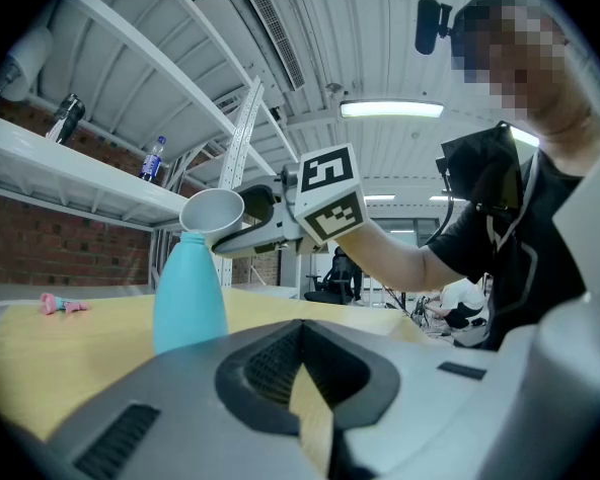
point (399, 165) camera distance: 8.7 ft
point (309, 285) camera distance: 7.3 ft
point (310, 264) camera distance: 7.4 ft
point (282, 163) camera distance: 4.8 ft
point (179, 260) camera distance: 0.4 ft
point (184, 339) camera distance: 0.3 ft
